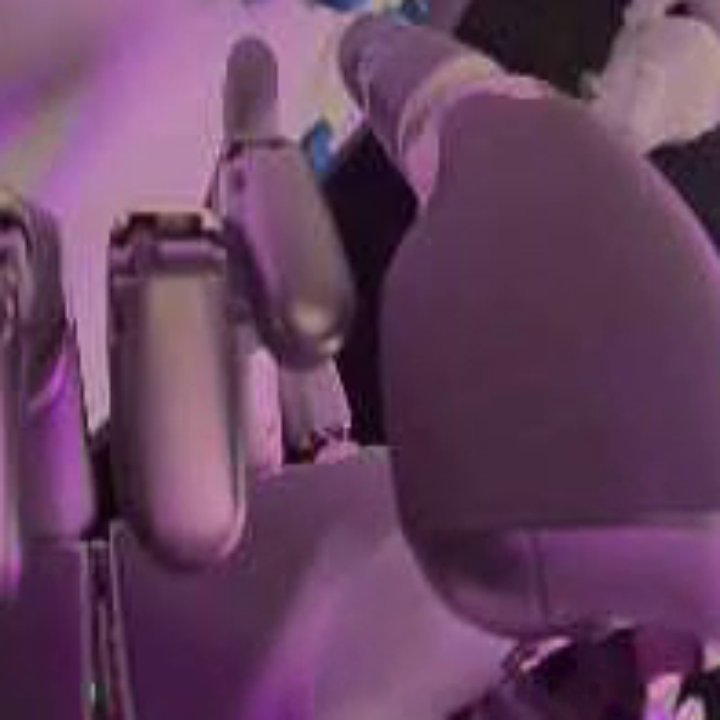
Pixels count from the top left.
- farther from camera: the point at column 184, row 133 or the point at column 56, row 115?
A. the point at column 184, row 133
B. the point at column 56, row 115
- A
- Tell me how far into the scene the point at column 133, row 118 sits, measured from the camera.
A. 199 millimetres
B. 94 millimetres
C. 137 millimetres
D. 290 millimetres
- C
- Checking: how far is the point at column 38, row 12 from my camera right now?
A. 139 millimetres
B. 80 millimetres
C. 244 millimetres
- B
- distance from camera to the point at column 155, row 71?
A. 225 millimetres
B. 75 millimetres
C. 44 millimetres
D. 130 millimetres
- D
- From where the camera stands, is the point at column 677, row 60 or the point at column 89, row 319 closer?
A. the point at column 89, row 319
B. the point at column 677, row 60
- A
